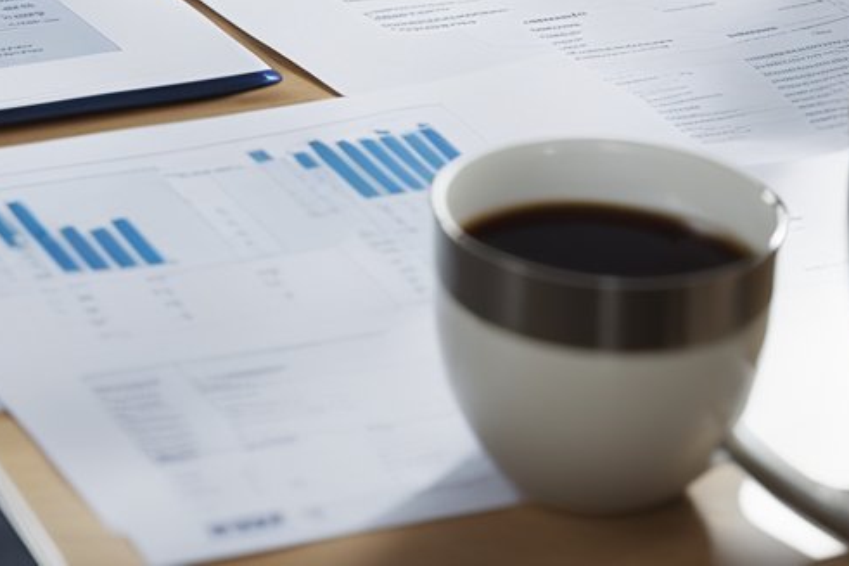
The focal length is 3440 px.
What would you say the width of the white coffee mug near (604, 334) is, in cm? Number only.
8.6

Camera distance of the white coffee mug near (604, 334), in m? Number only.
0.788

